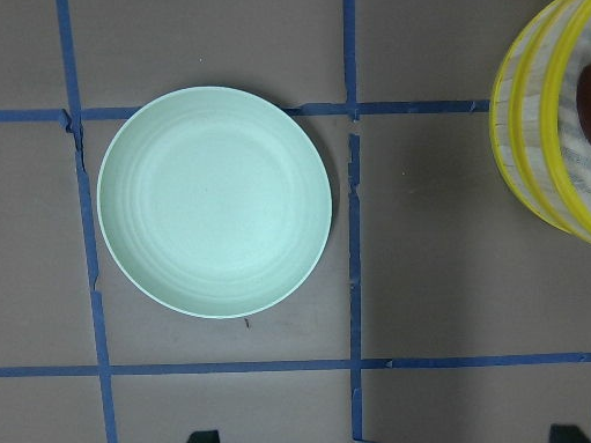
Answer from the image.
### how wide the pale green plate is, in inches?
7.9 in

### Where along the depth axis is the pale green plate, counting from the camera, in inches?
19.0 in

